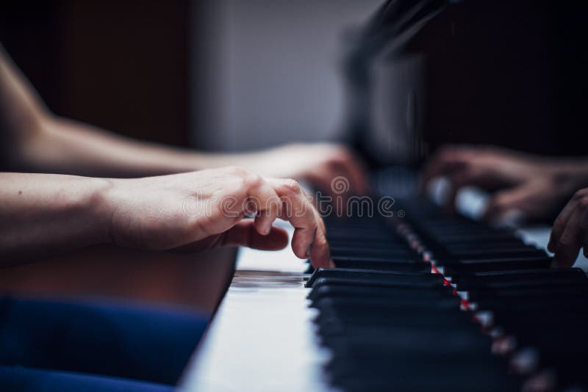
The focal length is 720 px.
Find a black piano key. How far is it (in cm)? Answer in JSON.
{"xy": [373, 275], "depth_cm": 52.0}
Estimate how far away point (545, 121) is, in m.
0.690
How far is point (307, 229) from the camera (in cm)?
54.8
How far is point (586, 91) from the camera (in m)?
0.607
